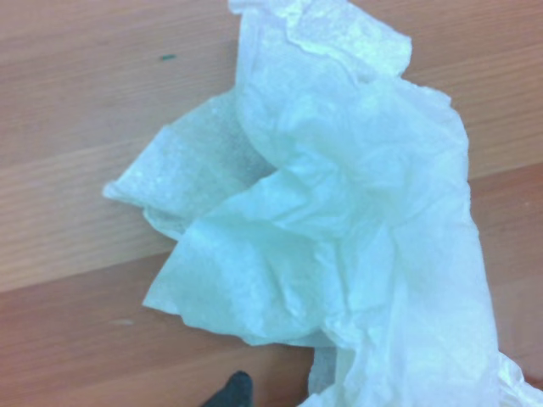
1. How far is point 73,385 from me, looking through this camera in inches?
6.9 in
